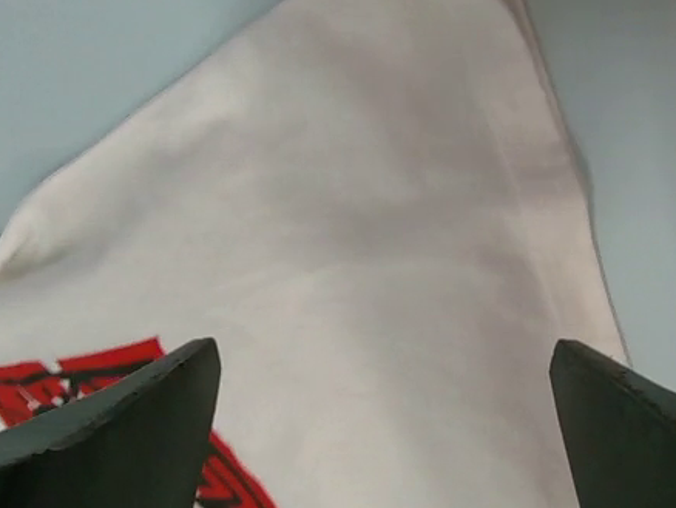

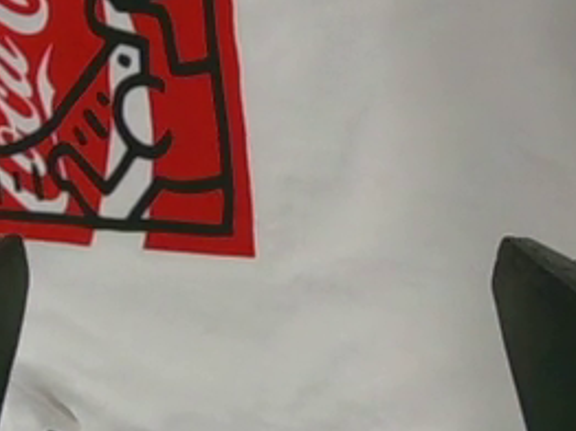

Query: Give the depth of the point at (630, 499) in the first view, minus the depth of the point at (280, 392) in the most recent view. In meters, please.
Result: -0.353 meters
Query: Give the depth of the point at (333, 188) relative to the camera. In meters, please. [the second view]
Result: ~0.400 meters
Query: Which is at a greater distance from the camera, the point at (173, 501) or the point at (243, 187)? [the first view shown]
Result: The point at (243, 187)
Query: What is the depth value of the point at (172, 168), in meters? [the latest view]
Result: ~0.444 meters
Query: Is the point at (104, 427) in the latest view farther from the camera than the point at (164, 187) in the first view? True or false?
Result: True
